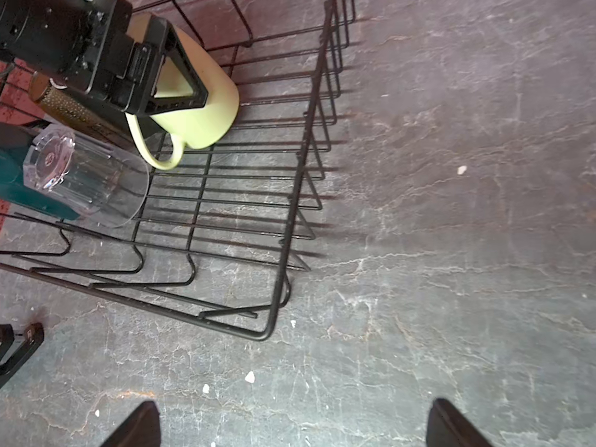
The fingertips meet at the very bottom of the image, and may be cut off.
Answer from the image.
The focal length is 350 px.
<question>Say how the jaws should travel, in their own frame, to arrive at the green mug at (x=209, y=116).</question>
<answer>Left 3.2 in, up 0.8 in, forward 11.5 in.</answer>
